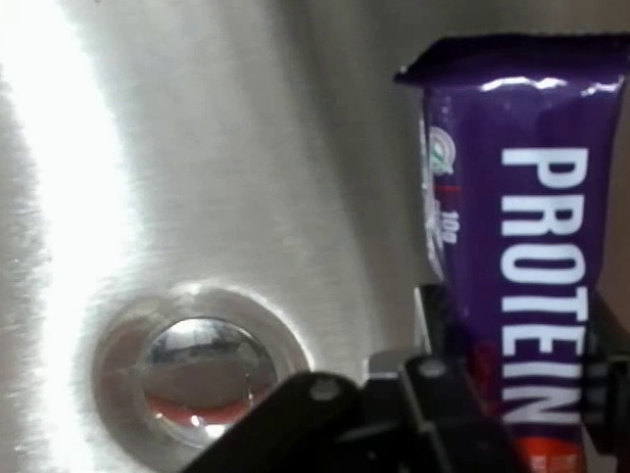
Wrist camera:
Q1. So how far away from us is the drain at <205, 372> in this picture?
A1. roughly 9.3 in

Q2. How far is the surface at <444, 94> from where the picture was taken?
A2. roughly 5.1 in

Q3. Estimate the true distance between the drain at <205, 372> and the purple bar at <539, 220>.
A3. roughly 5.3 in

